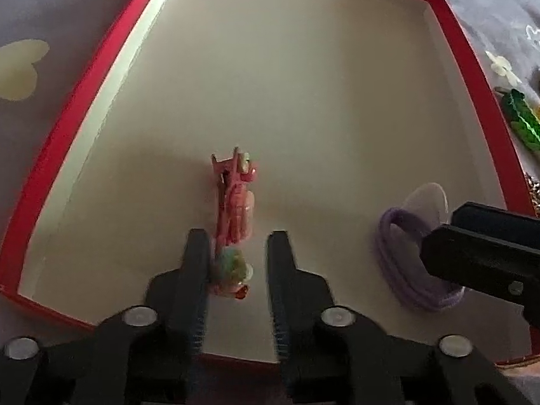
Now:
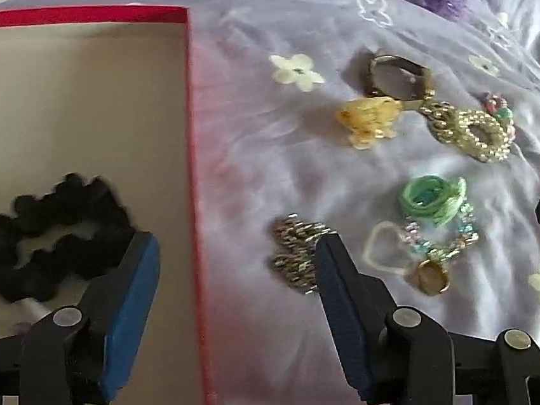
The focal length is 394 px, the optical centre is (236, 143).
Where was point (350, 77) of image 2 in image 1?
[533, 86]
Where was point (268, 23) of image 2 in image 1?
[477, 25]
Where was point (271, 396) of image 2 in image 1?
out of view
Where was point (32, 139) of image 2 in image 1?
[325, 53]
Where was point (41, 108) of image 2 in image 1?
[325, 30]
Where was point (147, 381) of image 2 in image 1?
hidden
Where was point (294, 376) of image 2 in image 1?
out of view
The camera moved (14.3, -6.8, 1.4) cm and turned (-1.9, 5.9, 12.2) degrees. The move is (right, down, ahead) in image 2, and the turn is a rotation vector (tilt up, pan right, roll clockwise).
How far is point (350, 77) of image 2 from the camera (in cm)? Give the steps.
Match in image 1: (533, 86)
Lens distortion: too large to triangulate
Estimated depth ~ 30.6 cm
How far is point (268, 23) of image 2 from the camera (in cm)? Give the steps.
Match in image 1: (477, 25)
Lens distortion: too large to triangulate
Estimated depth ~ 31.9 cm
